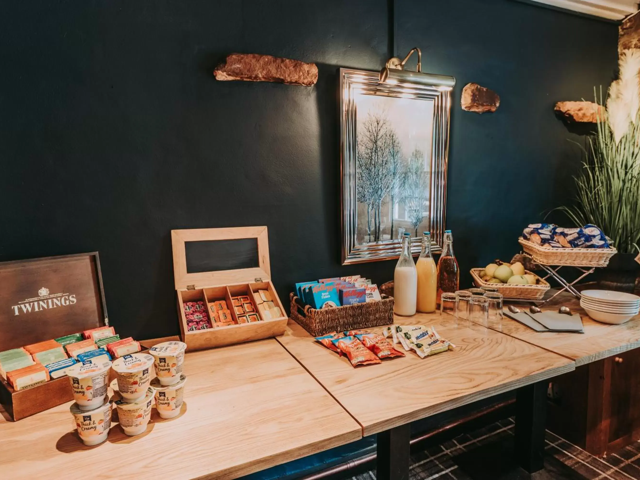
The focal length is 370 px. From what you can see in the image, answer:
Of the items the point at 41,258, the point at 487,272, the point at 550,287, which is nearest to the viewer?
the point at 41,258

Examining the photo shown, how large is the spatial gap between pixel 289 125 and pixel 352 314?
89 centimetres

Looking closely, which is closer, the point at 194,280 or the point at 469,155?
the point at 194,280

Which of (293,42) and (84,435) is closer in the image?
(84,435)

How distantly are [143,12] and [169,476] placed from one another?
1560mm

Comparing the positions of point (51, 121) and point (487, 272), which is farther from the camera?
point (487, 272)

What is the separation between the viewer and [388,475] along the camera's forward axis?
1.14 meters

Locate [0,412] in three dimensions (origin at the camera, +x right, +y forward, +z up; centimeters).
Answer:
(-88, 98, -47)

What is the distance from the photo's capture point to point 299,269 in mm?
1779

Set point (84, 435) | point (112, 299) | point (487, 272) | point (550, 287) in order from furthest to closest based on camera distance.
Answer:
point (550, 287), point (487, 272), point (112, 299), point (84, 435)

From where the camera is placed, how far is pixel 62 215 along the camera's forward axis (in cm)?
134

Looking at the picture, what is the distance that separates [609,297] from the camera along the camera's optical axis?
1674 mm

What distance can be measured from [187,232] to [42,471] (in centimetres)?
92

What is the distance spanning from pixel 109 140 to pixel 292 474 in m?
1.67

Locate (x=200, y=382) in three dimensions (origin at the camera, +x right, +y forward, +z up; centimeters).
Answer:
(-38, 115, -45)

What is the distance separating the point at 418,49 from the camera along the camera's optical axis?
1.64 m

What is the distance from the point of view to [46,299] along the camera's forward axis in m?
1.21

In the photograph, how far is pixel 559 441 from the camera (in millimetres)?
2114

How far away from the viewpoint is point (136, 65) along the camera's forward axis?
141cm

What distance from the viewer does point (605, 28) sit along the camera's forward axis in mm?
2560

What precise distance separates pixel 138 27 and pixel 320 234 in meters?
1.13

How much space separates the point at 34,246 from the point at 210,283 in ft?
2.10

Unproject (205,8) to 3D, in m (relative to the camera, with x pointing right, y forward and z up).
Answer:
(-0.47, 1.49, 0.94)
